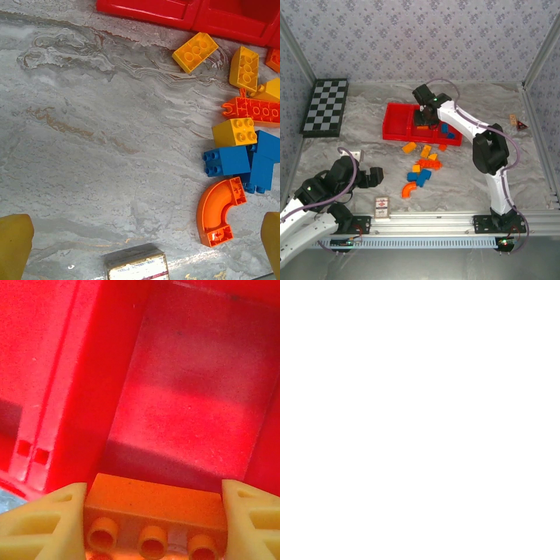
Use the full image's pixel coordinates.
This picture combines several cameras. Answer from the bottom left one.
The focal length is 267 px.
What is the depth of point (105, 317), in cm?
12.7
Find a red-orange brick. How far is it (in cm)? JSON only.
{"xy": [156, 502], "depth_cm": 7.9}
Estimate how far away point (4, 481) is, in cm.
16.0
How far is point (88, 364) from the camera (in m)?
0.126
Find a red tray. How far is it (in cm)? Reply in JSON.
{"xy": [61, 369], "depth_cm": 11.6}
